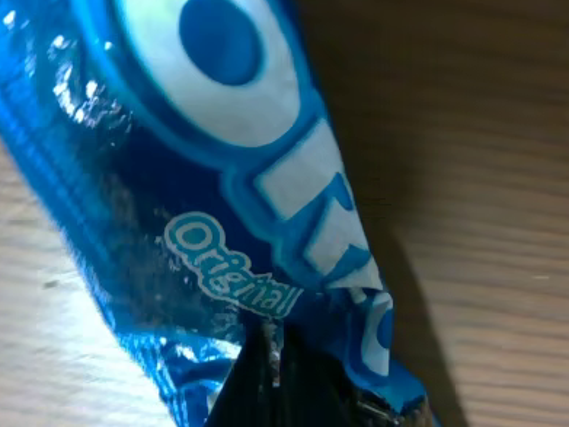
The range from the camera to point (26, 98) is 77 mm.
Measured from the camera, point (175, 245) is 81 mm away.
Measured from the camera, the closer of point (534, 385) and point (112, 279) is point (112, 279).
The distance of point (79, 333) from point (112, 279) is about 32 mm.
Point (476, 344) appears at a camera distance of 116 mm.
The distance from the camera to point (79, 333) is 111 mm.
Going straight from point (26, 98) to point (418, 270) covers 86 mm.
